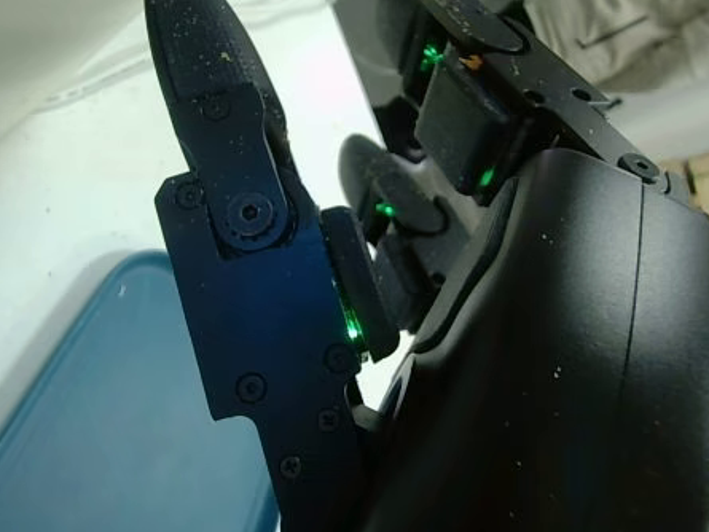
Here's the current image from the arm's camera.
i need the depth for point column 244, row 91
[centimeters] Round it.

about 8 cm

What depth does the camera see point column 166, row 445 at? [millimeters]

about 269 mm

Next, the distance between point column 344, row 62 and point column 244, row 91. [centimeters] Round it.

about 50 cm

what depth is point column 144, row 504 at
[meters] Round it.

about 0.25 m

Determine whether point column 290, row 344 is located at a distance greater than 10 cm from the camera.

no

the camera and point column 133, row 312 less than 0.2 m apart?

no

